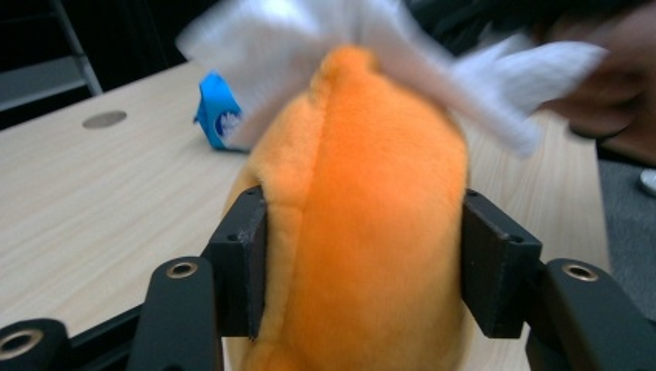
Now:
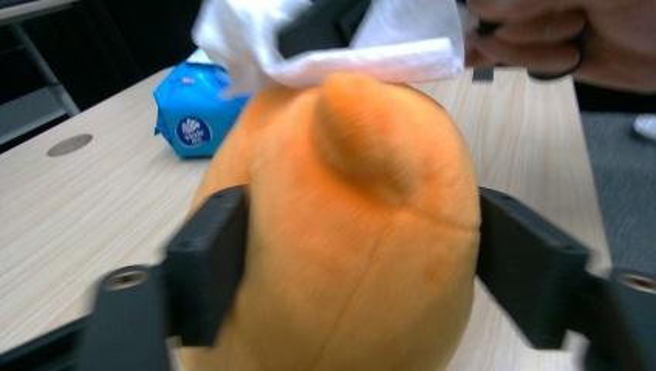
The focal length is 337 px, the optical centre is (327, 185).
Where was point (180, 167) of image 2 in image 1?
[212, 156]
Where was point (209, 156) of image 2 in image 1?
[241, 152]
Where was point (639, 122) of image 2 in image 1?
[644, 177]
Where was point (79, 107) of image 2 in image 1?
[99, 80]
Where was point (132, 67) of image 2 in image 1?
[158, 49]
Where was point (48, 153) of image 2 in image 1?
[83, 125]
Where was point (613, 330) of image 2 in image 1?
on the gripper
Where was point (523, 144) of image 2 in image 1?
[542, 184]
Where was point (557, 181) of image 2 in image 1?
[571, 223]
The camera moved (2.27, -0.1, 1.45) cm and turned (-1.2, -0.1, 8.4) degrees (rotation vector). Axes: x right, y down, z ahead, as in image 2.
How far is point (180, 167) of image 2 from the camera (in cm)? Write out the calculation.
In image 1: (212, 156)
Lens distortion: small
Corrected for the turn = (212, 156) rotated by (1.2, 0.1, -8.4) degrees = (209, 166)
Parallax in x = 209 − 180 = 29 px
Pixels from centre = 209 − 327 = -118 px
Depth = (focal length × move right − pixels from centre × move ahead) ÷ parallax = (337 × 2.27 − (-118) × 1.45) ÷ 29 = (764.99 − (-171.1)) ÷ 29 = 936.09 ÷ 29 = 32.3 cm
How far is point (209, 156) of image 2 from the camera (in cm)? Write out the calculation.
In image 1: (241, 152)
Lens distortion: small
Corrected for the turn = (241, 152) rotated by (1.2, 0.1, -8.4) degrees = (237, 158)
Parallax in x = 237 − 209 = 28 px
Pixels from centre = 237 − 327 = -90 px
Depth = (focal length × move right − pixels from centre × move ahead) ÷ parallax = (337 × 2.27 − (-90) × 1.45) ÷ 28 = (764.99 − (-130.5)) ÷ 28 = 895.49 ÷ 28 = 32.0 cm
